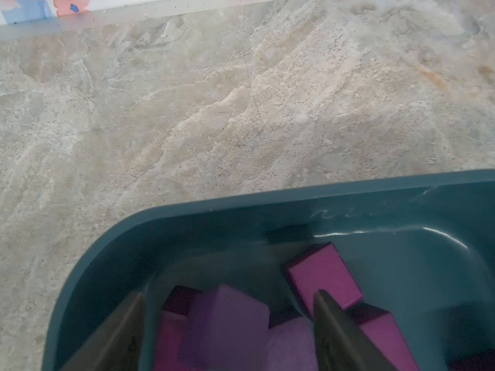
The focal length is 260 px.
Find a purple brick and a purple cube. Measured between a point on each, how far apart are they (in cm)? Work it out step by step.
Purple brick: pixel (318, 270), depth: about 13.8 cm
Purple cube: pixel (491, 365), depth: about 13.3 cm
Offset in the image plane: about 9.7 cm
Depth offset = 13.8 - 13.3 = 0.5 cm
Straight-line distance = sqrt(offset in the image plane^2 + depth offset^2) = sqrt(9.7^2 + 0.5^2) = 9.7 cm
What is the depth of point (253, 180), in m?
0.187
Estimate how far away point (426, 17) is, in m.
0.227
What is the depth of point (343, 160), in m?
0.188
